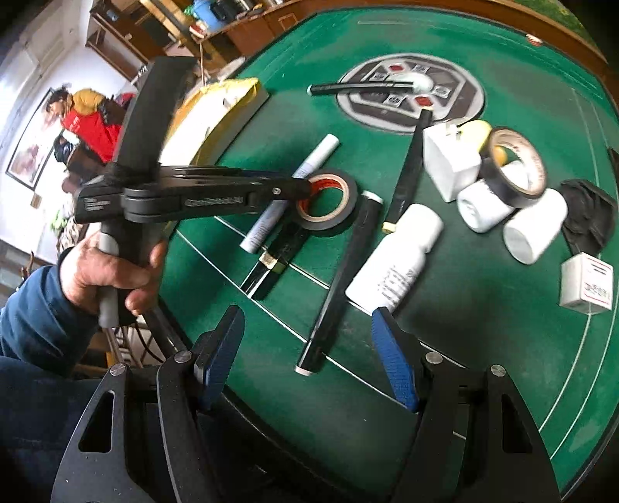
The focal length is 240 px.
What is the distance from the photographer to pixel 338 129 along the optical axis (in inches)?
9.15

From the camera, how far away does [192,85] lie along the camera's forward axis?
2.609 meters

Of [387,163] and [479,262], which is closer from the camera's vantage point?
[479,262]

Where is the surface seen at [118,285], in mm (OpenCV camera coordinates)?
(-130, 22, 128)

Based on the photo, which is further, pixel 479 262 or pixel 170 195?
pixel 479 262

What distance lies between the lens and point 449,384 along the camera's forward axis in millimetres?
59

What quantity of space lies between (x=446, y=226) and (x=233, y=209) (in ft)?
0.501

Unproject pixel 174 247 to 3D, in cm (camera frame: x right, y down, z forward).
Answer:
(-17.2, -0.8, 27.7)

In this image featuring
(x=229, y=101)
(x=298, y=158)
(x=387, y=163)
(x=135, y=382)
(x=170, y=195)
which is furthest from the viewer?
(x=229, y=101)

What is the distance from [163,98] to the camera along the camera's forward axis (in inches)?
3.76

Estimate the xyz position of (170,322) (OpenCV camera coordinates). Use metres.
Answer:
(-0.159, 0.080, 0.238)

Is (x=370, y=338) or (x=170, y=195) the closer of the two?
(x=170, y=195)

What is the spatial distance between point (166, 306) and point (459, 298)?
11.93 inches

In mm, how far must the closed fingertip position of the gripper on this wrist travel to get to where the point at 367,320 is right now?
56

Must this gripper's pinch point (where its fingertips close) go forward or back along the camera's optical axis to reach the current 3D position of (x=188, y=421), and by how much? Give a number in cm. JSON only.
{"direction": "back", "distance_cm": 8.2}

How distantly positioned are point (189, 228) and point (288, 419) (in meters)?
0.243

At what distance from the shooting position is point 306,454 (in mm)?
142

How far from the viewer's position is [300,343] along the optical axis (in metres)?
0.177

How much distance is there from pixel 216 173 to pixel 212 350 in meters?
0.160

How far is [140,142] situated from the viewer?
10.1 centimetres

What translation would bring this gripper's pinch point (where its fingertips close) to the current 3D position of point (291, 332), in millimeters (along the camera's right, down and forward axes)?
(-13, 26, 54)

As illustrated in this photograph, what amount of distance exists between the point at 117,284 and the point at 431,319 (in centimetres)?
21.9

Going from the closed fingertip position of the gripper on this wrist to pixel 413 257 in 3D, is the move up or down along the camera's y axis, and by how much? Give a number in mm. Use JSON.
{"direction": "up", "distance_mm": 35}

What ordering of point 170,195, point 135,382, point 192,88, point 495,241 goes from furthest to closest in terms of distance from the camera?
point 192,88 → point 495,241 → point 170,195 → point 135,382

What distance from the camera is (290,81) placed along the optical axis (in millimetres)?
308

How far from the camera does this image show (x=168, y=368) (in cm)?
6.6

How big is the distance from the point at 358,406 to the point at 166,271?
0.266m
